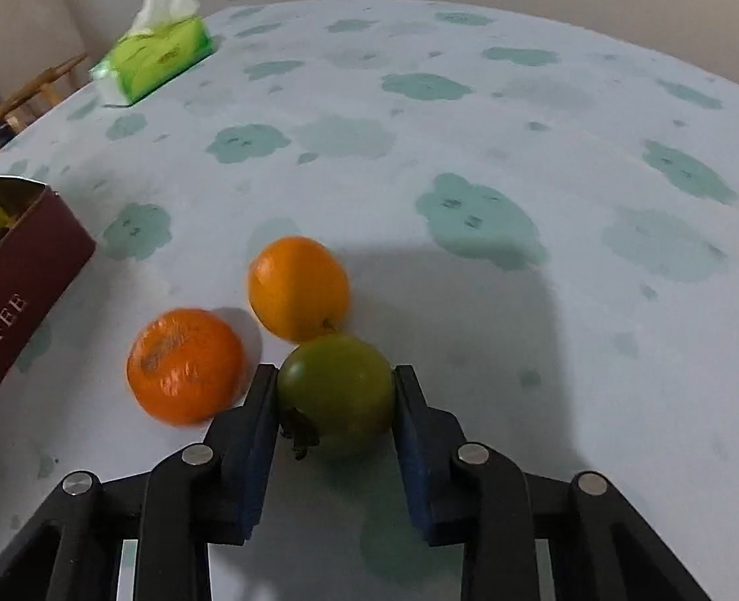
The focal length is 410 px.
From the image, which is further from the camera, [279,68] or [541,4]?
[541,4]

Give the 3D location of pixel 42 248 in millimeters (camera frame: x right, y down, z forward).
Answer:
(-179, -26, 170)

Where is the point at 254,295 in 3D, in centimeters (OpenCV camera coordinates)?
(-4.0, -0.2, 13.8)

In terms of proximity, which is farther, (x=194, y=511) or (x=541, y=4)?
(x=541, y=4)

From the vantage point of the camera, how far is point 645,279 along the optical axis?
14.1cm

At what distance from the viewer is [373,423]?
106 millimetres

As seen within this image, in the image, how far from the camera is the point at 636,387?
0.385 feet

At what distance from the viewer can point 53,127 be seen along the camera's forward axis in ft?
1.303

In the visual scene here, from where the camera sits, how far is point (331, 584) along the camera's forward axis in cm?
9.8

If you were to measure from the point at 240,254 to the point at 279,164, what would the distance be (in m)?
0.070

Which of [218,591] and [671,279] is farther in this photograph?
[671,279]

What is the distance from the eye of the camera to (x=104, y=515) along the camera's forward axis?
2.46 inches

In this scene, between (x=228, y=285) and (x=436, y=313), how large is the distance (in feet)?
0.295

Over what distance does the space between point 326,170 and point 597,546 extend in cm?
20.3

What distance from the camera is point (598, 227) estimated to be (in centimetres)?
16.1

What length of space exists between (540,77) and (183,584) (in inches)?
12.93

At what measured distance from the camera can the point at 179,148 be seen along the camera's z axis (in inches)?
10.24

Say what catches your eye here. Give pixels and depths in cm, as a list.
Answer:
- green tomato [336, 391]: 10.3 cm
- wooden chair [7, 115]: 60.2 cm
